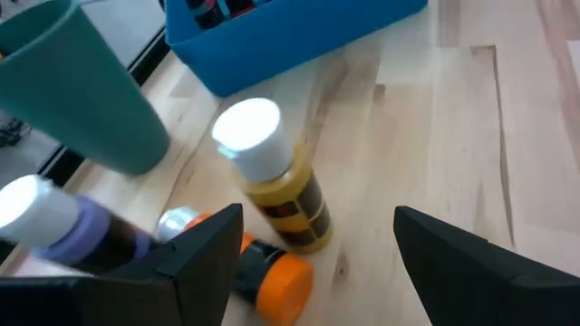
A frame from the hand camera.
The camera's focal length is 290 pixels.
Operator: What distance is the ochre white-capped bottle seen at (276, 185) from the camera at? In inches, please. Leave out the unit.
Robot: 4.7
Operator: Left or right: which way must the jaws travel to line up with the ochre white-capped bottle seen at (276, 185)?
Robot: left
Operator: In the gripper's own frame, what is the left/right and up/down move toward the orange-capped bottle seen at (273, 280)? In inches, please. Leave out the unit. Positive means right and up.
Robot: (-0.8, -1.8)
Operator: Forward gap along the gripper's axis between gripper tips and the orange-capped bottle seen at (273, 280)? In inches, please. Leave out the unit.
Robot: 0.7
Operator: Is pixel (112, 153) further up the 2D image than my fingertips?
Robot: yes
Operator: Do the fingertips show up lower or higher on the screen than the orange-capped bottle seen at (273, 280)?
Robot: higher
